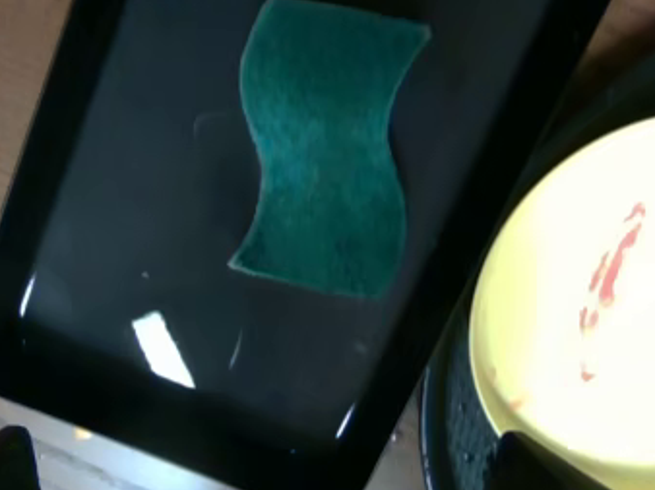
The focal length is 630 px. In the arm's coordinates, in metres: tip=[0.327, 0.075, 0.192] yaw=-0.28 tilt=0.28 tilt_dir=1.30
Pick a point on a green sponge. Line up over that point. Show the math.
Green sponge: pixel (328, 57)
Spot straight below the gripper: (261, 247)
Error right in the picture ~ 0.026 m
Error up in the picture ~ 0.077 m
Picture right, in the arm's axes = (cos(yaw), sin(yaw)) = (cos(-0.28), sin(-0.28)) = (0.961, -0.276)
Picture up, in the arm's axes = (-sin(yaw), cos(yaw)) = (0.276, 0.961)
Move = error right * picture right + error up * picture up = 0.026 * (0.961, -0.276) + 0.077 * (0.276, 0.961) = (0.046, 0.067) m
New position = tip + move = (0.327, 0.075) + (0.046, 0.067) = (0.373, 0.142) m
Length of the move = sqrt(0.046**2 + 0.067**2) = 0.081 m
Lined up to begin with (within 0.02 m)? 0.081 >= 0.02, so no
